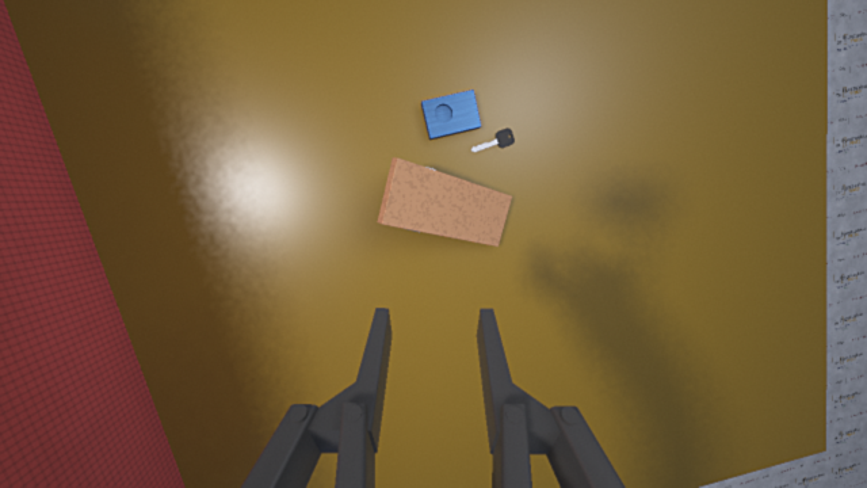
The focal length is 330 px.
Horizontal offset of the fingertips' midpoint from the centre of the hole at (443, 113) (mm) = 148
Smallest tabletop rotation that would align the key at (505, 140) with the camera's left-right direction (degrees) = 20
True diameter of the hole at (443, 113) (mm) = 21
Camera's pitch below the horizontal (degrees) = 80
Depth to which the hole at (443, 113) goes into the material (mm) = 6
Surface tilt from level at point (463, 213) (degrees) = 28
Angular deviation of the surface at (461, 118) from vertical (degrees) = 90
